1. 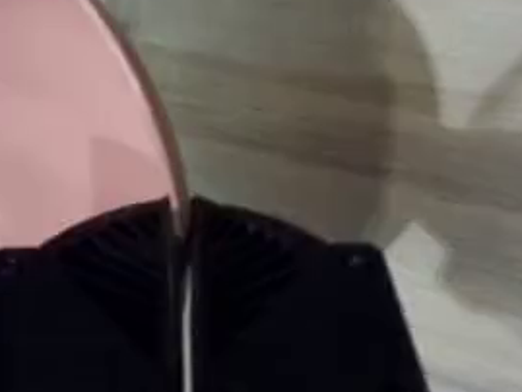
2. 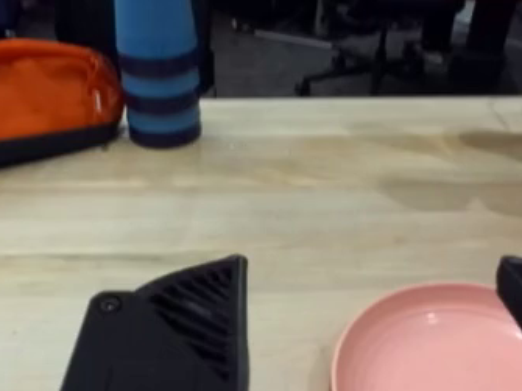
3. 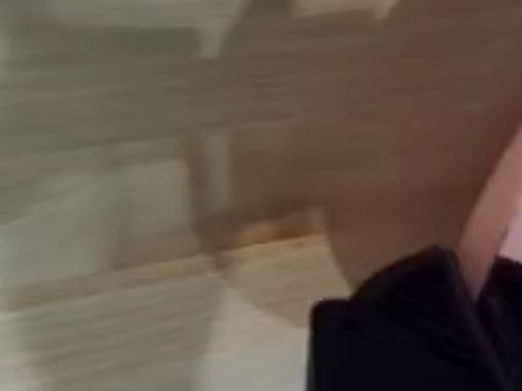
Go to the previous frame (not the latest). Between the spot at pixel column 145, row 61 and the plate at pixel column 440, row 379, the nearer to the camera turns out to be the plate at pixel column 440, row 379.
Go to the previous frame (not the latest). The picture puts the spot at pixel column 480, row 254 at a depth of 0.446 m.
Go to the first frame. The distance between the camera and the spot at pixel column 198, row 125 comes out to 0.384 m.
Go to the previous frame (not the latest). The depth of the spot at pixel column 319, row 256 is 0.442 m.
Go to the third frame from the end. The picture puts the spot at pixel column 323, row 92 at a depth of 0.352 m.
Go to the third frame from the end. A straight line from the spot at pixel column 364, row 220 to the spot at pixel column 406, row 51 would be 0.084 m long.
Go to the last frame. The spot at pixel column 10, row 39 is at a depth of 0.206 m.
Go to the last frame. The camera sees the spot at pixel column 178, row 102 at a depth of 0.233 m.
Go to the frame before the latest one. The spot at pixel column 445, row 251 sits 0.447 m from the camera.
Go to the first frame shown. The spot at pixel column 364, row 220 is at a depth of 0.357 m.
